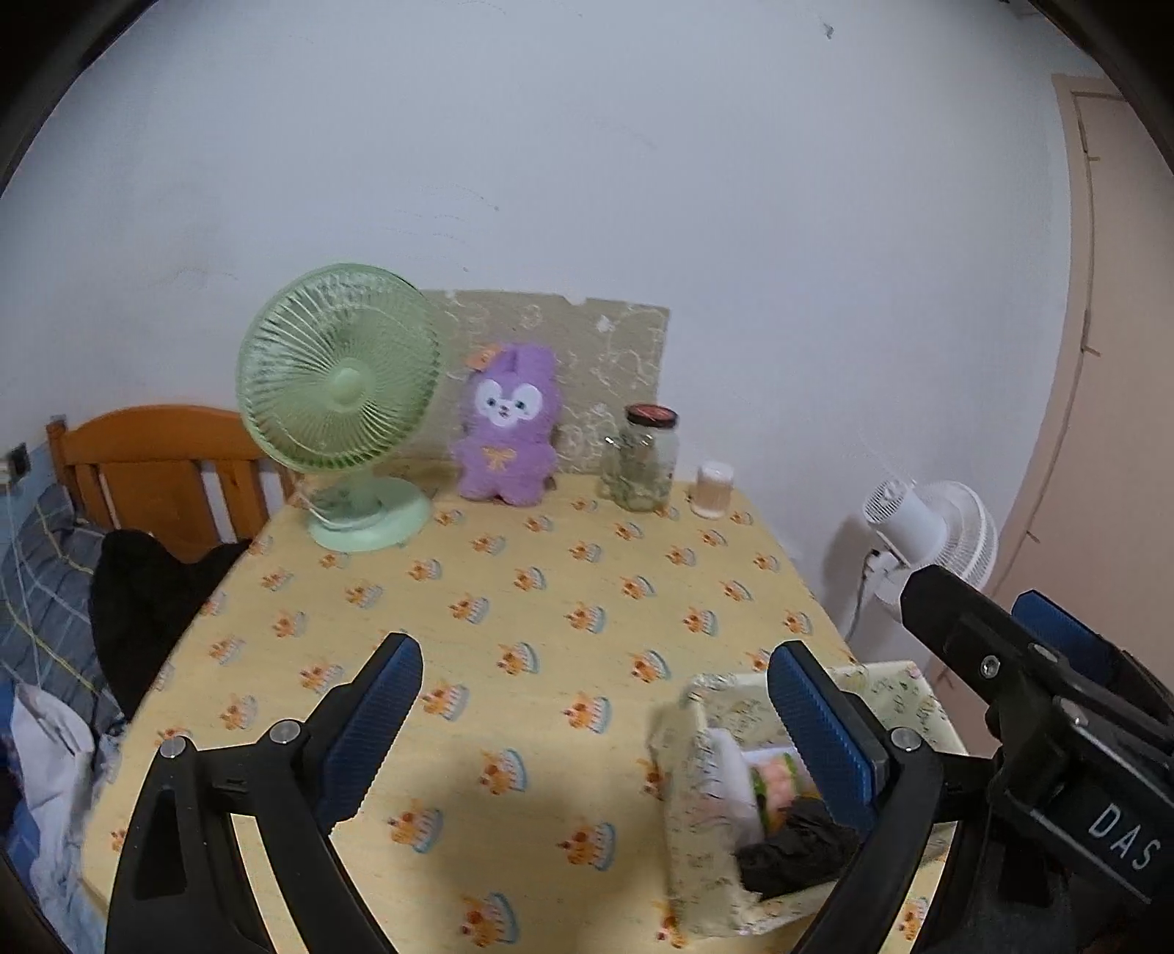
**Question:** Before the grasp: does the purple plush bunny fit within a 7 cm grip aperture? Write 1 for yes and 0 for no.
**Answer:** 0

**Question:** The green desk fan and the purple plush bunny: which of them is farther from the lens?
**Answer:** purple plush bunny

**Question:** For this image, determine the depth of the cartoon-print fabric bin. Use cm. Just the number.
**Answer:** 15.3

